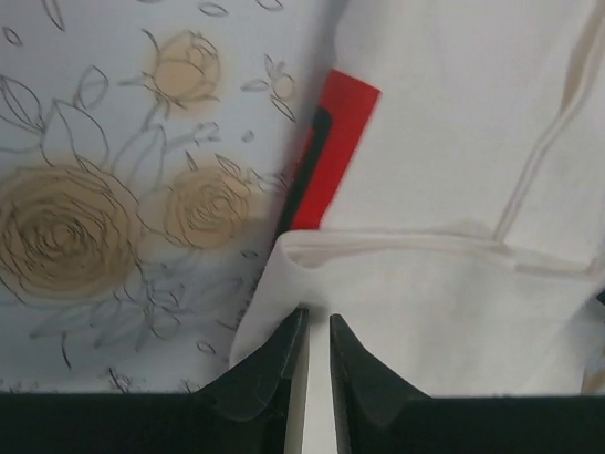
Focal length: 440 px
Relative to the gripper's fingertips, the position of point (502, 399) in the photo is lower.
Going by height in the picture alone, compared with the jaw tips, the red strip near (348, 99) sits higher.
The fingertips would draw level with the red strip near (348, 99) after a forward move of 3.5cm.
